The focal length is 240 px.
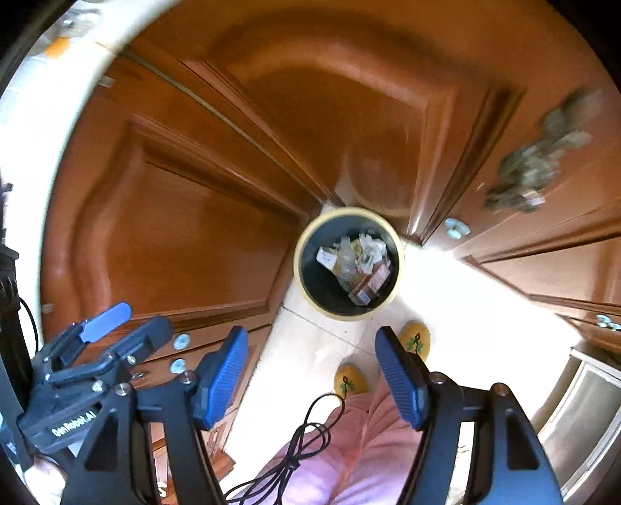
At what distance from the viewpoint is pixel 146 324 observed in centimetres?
12.3

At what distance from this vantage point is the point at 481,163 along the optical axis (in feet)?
0.393

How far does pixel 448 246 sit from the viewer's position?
403mm

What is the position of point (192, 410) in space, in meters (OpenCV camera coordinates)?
(-0.039, 0.047, 0.060)

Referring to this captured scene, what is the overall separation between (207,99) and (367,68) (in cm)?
20.1

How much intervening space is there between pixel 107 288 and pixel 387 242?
1.845 feet

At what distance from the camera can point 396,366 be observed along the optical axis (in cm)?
8.5

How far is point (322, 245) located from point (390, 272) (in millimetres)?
188

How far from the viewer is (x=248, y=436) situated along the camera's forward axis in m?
0.818

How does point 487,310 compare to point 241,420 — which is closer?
point 487,310

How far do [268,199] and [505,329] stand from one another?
30.03 inches

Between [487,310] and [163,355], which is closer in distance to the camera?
[163,355]

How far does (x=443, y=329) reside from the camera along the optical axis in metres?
0.611

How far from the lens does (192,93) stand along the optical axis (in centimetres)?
18.6

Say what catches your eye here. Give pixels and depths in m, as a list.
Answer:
- pale floor tiles [445,287]: 0.613 m

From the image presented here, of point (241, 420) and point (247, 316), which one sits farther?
point (241, 420)

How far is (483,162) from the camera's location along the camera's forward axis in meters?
0.117

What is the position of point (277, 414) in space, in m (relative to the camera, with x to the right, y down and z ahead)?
(-0.129, 0.562, 0.774)
